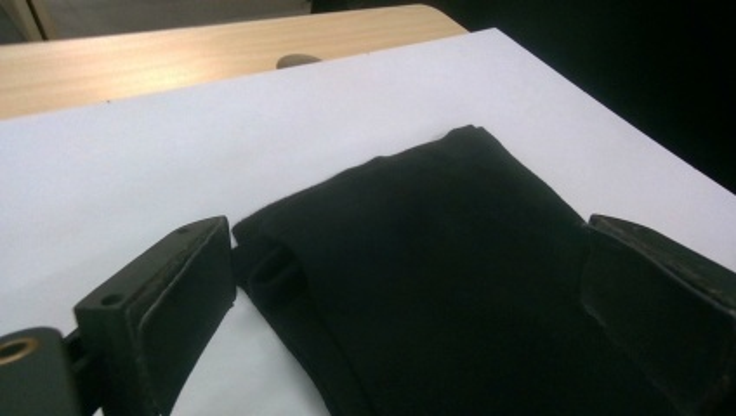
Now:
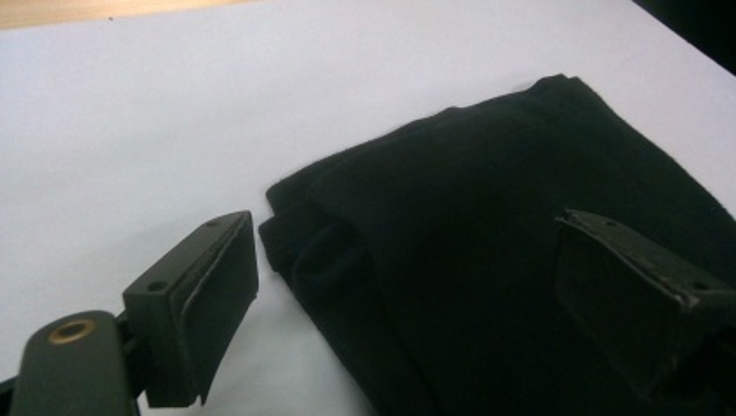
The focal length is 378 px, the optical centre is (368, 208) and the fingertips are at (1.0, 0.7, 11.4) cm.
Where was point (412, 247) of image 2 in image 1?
[338, 263]
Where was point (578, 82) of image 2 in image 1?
[482, 131]
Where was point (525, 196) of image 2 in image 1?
[427, 222]
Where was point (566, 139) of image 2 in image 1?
[466, 177]
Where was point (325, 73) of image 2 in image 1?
[279, 135]
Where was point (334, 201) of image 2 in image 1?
[276, 233]
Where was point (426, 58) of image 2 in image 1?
[361, 117]
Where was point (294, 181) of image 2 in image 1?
[252, 220]
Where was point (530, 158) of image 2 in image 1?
[433, 193]
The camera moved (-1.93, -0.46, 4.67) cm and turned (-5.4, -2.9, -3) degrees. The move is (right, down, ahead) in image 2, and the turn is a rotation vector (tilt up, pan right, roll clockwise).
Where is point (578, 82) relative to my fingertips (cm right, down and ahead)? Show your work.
In image 1: (482, 131)
Lens distortion: small
Corrected for the turn = (482, 131) rotated by (5.4, 2.9, 3) degrees = (511, 98)
Parallax in x = 511 - 578 = -67 px
Pixels from centre = 511 - 368 = 143 px
Depth = (focal length × move right - pixels from centre × move ahead) / parallax = (378 × (-1.93) - 143 × 4.67) / (-67) = (-729.54 - 667.81) / (-67) = -1397.35 / (-67) = 20.9 cm
Right of the camera ≈ 11.7 cm
Down from the camera ≈ -7.1 cm
Offset = (right, down, depth) - fingertips = (11.7, -7.1, 20.9) - (1.0, 0.7, 11.4) = (10.7, -7.8, 9.5) cm
Between the fingers? no
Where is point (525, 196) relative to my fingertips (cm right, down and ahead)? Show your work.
In image 1: (427, 222)
Lens distortion: small
Corrected for the turn = (427, 222) rotated by (5.4, 2.9, 3) degrees = (447, 190)
Parallax in x = 447 - 525 = -78 px
Pixels from centre = 447 - 368 = 79 px
Depth = (focal length × move right - pixels from centre × move ahead) / parallax = (378 × (-1.93) - 79 × 4.67) / (-78) = (-729.54 - 368.93) / (-78) = -1098.47 / (-78) = 14.1 cm
Right of the camera = (x - centre x) × depth / focal length = (525 - 368) × 14.1 / 378 = 5.9 cm
Down from the camera = (y - centre y) × depth / focal length = (196 - 208) × 14.1 / 378 = -0.4 cm
Offset = (right, down, depth) - fingertips = (5.9, -0.4, 14.1) - (1.0, 0.7, 11.4) = (4.9, -1.1, 2.7) cm
Between the fingers? no
